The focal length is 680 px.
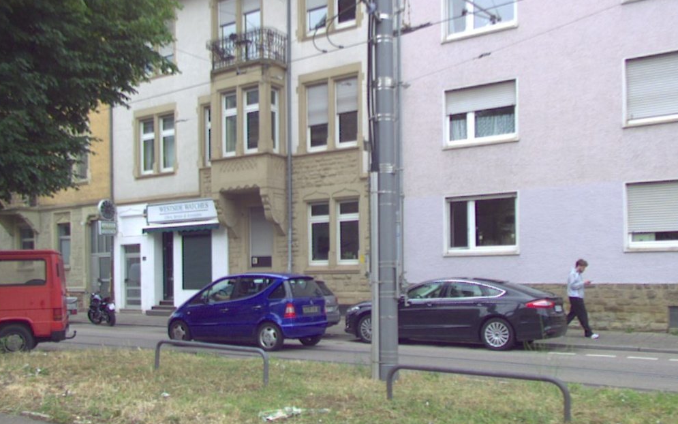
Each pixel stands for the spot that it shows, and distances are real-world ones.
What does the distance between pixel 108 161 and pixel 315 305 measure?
53.8 feet

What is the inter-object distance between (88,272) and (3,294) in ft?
51.1

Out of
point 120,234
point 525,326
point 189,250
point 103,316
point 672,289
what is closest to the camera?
point 525,326

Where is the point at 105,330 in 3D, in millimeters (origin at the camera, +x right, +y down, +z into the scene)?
(-7131, 3508, 20050)

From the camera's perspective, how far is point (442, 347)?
14296 mm

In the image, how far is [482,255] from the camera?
60.6 feet

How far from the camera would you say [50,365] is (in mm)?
9497

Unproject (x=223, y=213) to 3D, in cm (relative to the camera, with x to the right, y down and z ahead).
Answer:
(-382, 3, 2223)

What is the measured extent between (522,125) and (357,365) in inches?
374

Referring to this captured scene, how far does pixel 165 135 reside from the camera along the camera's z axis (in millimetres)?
25299

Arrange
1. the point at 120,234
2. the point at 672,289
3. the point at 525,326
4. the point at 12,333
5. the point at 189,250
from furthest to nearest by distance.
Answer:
the point at 120,234 > the point at 189,250 > the point at 672,289 > the point at 525,326 > the point at 12,333

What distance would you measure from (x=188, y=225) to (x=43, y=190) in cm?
1289

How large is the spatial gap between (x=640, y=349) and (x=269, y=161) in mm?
11775

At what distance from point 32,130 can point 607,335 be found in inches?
517

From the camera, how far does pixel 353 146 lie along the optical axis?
21031mm

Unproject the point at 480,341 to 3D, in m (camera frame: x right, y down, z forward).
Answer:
(2.84, 2.54, 13.85)

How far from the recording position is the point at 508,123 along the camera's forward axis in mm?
18630

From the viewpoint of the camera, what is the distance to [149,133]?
1033 inches

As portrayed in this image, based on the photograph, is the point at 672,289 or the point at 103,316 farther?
the point at 103,316

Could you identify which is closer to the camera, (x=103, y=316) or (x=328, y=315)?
(x=328, y=315)

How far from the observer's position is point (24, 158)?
1047 cm

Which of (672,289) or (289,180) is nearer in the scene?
(672,289)

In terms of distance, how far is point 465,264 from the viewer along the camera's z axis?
18693 millimetres
